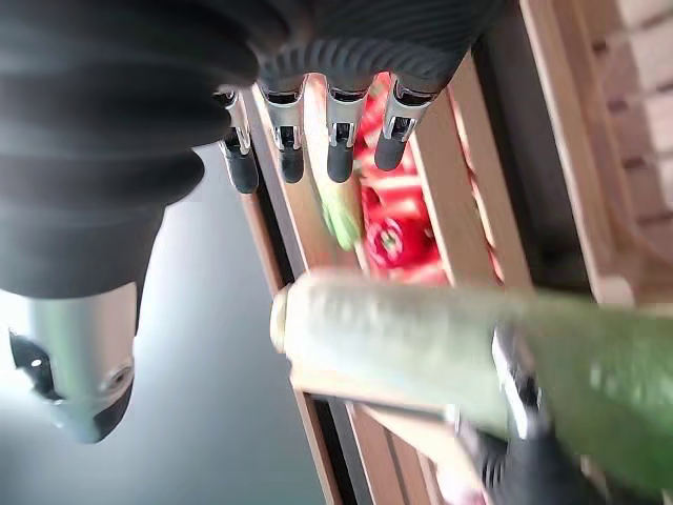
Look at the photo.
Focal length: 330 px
Looking at this photo, what's the depth of the surface at (294, 72)?
a) 24.7 cm
b) 15.1 cm
c) 9.2 cm
c) 9.2 cm
What's the camera's distance to the surface at (114, 265)?
a) 13.3 cm
b) 2.8 cm
c) 6.1 cm
c) 6.1 cm
Which is farther out, the surface at (459, 349) or the surface at (111, 302)?
a) the surface at (111, 302)
b) the surface at (459, 349)
b) the surface at (459, 349)
How far is the surface at (509, 481) from the surface at (459, 349)?
a) 4.8 cm
b) 7.2 cm
c) 3.3 cm
b) 7.2 cm
Tell me by how much the surface at (435, 92) is farther from the camera than the surface at (219, 63).
a) 5.9 cm
b) 12.2 cm
c) 52.3 cm
d) 25.3 cm
a) 5.9 cm
